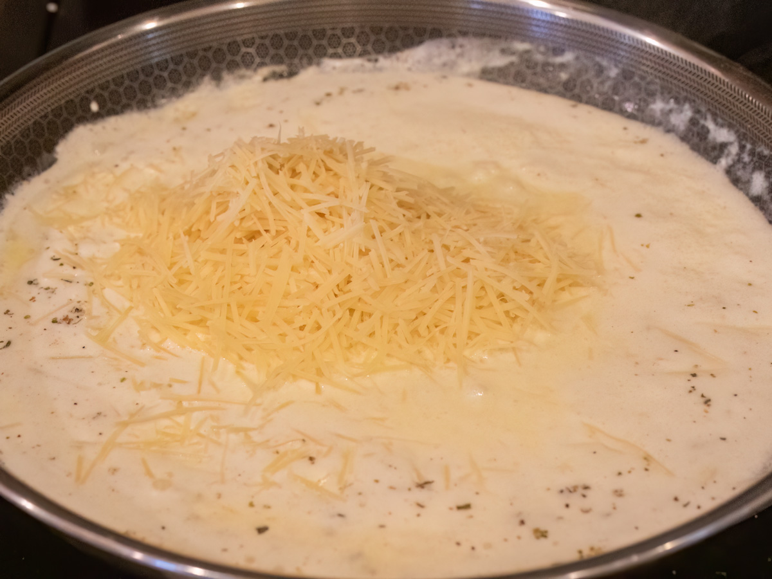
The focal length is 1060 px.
Say the depth of the shredded parmesan cheese. Give it in metres. Answer: 0.336 meters
I'd like the real length of the shredded parmesan cheese, please. Give it in metres. Answer: 0.170 meters
